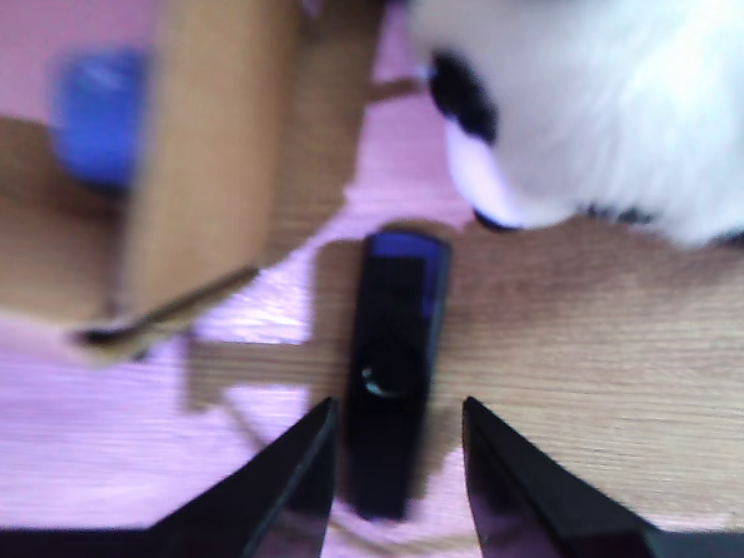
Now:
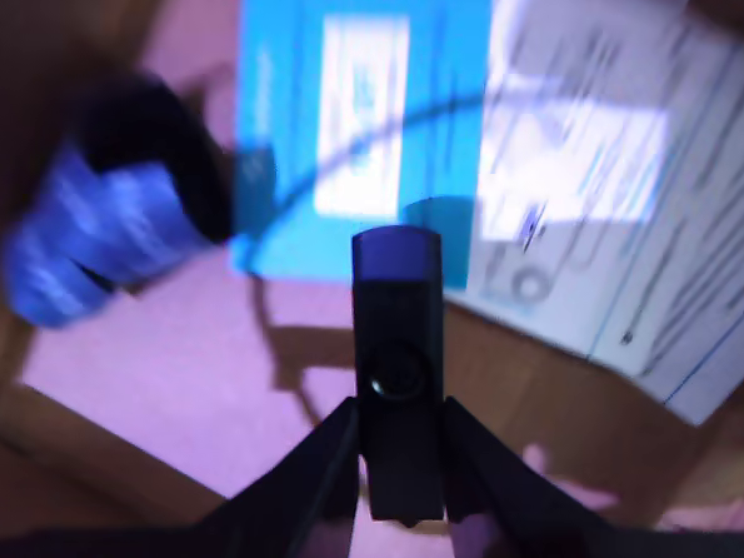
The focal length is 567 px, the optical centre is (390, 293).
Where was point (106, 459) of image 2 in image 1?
out of view
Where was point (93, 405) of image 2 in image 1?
out of view
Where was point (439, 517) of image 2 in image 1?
on the gripper
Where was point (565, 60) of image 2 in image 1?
out of view
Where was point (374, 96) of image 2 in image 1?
out of view
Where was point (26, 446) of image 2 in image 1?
out of view
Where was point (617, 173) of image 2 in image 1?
out of view
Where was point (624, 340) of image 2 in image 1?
out of view
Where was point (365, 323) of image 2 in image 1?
moved
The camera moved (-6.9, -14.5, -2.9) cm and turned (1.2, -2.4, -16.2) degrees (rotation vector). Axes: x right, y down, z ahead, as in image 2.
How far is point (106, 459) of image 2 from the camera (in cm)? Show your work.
In image 1: out of view, so can't triangulate
Estimated depth ~ 17.1 cm
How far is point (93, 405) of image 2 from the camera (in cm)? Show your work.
In image 1: out of view, so can't triangulate
Estimated depth ~ 16.9 cm
